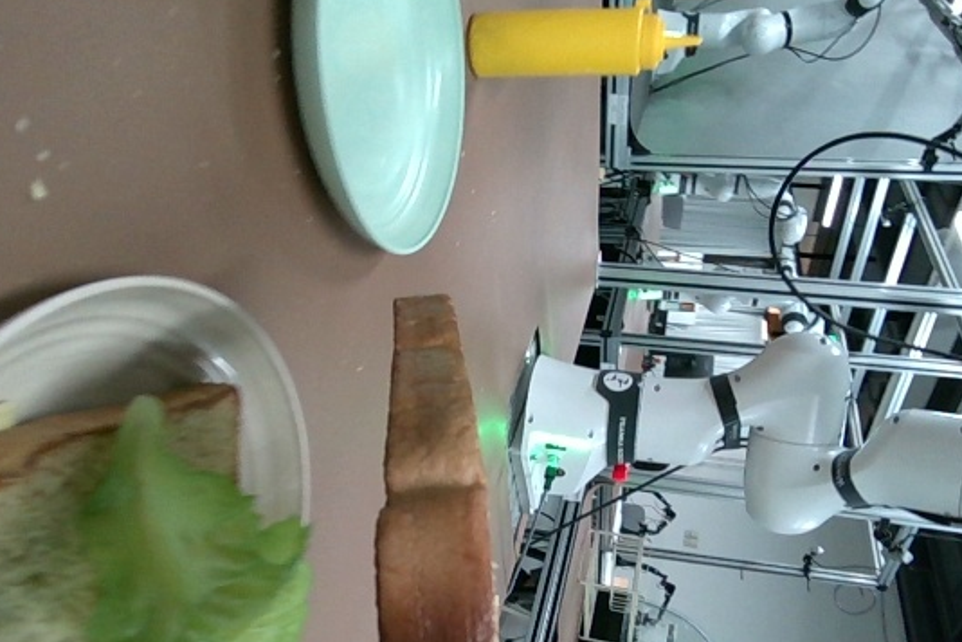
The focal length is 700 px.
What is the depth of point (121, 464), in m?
0.216
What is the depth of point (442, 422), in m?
0.143
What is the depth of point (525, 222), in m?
0.815
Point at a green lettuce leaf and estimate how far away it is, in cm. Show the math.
Location: (199, 615)
Edge pixels: (100, 589), (305, 598)
Size in pixels = √((305 - 100)² + (598 - 589)²) = 205 px
Actual size ≈ 7.4 cm
Distance from the camera = focal length × actual size / size in pixels = 700 × 7.4 / 205 = 25.3 cm
